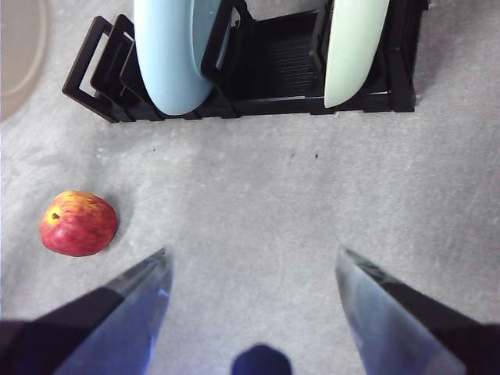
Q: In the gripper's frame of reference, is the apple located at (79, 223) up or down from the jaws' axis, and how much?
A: It's 98 mm down.
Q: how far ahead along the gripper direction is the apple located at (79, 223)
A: Around 218 mm to go.
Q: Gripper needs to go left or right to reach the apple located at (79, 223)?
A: Left for the apple located at (79, 223).
